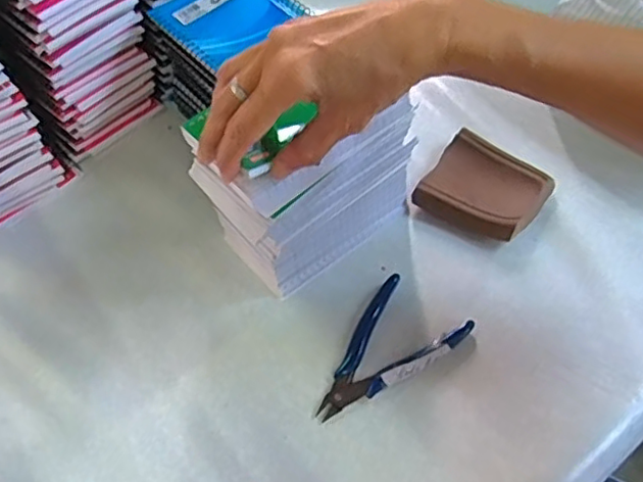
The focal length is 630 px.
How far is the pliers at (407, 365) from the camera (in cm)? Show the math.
Opposite edges: (399, 279), (314, 415)
Physical size across the view: about 11.2 cm
Size in the image = sqrt((399 - 314)^2 + (415 - 279)^2) = 160 px
Depth = focal length * physical size / size in the image = 630 * 11.2 / 160 = 44.1 cm
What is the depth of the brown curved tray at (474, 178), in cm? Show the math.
Opposite edges: (436, 163), (535, 219)
Physical size across the view: about 9.2 cm
Size in the image = sqrt((535 - 436)^2 + (219 - 163)^2) = 114 px
Depth = focal length * physical size / size in the image = 630 * 9.2 / 114 = 50.8 cm
